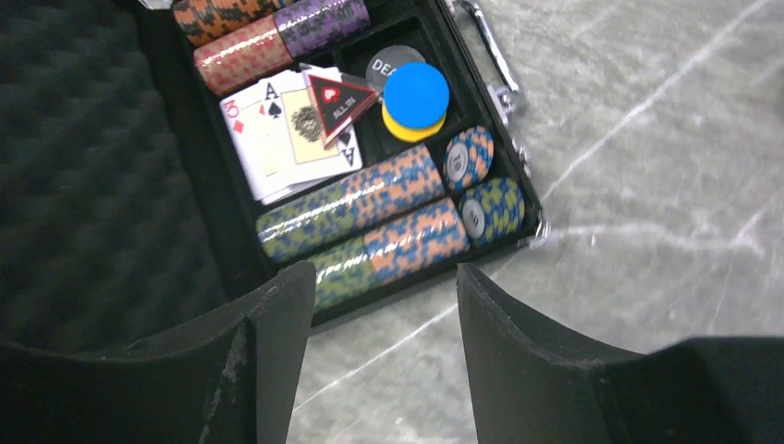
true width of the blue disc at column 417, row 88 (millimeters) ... 49
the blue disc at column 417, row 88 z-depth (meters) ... 0.304
